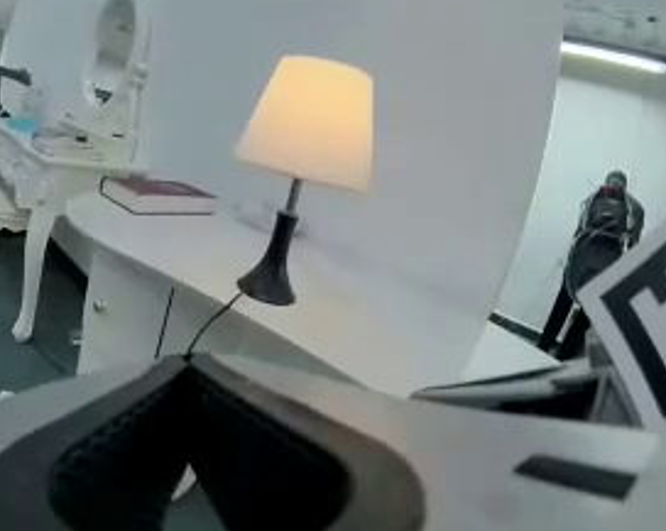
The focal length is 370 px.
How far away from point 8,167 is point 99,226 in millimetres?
1073

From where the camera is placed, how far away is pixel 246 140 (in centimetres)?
50.0

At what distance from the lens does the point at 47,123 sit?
1.477m

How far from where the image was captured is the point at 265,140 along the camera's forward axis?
48.1 centimetres

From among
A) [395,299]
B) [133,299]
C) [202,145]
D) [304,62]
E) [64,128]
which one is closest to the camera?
[304,62]

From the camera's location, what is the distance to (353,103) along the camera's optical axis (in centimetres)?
49.2

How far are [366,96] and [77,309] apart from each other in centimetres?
161.4

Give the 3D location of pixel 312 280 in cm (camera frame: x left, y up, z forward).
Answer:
(3.9, -2.9, 74.7)

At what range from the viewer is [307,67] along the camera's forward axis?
18.26 inches

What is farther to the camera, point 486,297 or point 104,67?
point 104,67

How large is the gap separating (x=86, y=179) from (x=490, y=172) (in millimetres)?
1257

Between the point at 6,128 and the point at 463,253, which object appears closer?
the point at 463,253

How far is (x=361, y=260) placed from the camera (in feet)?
3.335

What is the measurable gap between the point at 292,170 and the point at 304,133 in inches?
2.05

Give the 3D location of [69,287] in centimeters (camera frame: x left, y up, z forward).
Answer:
(129.7, -17.3, 158.0)

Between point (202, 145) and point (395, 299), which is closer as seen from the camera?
point (395, 299)

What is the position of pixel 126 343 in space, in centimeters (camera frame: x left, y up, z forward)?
(38.9, -17.3, 66.0)

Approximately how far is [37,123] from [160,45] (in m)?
0.805

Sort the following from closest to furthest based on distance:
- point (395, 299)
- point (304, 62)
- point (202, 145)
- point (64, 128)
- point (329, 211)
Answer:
point (304, 62)
point (395, 299)
point (329, 211)
point (202, 145)
point (64, 128)

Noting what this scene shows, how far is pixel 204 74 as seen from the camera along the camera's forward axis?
1.139 meters

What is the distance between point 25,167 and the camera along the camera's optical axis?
1009 millimetres

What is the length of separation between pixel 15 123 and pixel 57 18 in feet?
3.376

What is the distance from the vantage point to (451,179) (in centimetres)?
91.2
